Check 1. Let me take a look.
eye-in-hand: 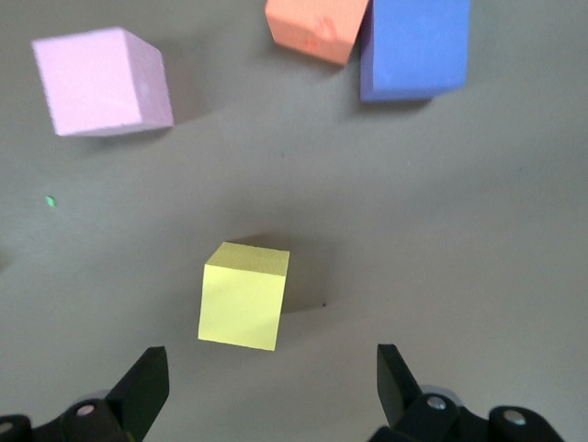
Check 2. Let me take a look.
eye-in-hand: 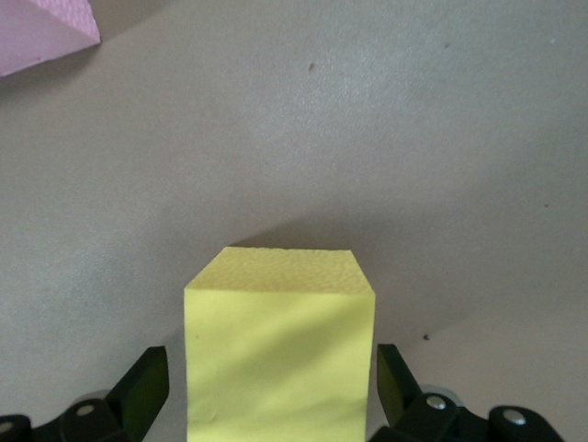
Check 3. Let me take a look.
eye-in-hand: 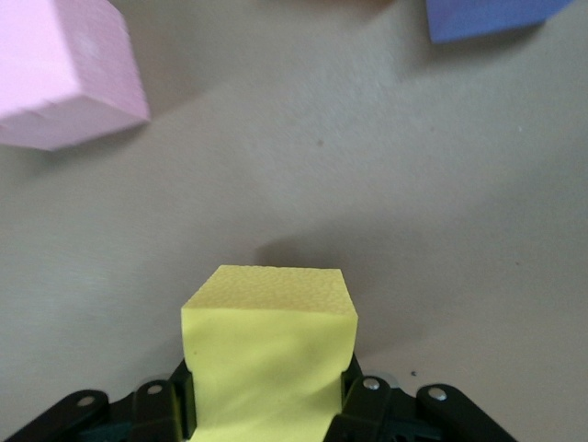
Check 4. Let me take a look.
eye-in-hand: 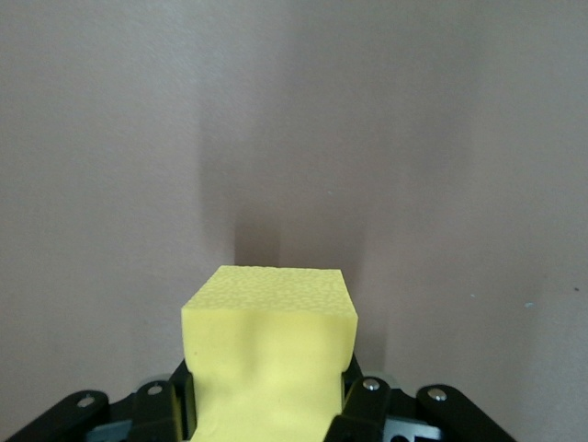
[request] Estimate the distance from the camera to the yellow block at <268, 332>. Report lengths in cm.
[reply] Looks like 11.9 cm.
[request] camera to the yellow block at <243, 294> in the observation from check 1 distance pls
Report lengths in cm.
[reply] Estimated at 26.2 cm.
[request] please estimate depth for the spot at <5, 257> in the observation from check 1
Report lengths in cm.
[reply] It's roughly 32.4 cm from the lens.
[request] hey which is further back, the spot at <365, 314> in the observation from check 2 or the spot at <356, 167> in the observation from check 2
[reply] The spot at <356, 167> in the observation from check 2 is more distant.
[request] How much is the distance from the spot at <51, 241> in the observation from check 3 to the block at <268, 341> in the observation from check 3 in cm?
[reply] Best guess: 16.0 cm.
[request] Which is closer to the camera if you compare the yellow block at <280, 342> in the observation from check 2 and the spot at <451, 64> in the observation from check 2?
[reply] The yellow block at <280, 342> in the observation from check 2 is nearer.
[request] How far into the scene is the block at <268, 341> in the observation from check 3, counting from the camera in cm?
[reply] 11.9 cm.
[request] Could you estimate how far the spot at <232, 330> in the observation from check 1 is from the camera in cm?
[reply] Somewhere near 26.5 cm.
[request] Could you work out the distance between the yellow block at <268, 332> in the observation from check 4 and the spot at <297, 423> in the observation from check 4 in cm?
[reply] About 3.4 cm.
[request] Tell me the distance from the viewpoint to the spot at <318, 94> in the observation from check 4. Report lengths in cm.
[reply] I'd estimate 18.6 cm.
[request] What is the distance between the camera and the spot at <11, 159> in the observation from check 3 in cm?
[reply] Maybe 20.1 cm.
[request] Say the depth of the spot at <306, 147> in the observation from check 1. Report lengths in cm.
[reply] Looks like 29.4 cm.
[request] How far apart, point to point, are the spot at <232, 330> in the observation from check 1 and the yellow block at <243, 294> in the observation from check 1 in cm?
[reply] Estimated: 2.9 cm.
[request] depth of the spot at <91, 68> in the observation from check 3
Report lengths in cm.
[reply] Estimated at 15.1 cm.
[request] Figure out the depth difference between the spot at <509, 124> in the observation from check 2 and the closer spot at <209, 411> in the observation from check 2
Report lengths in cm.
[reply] About 4.7 cm further away.
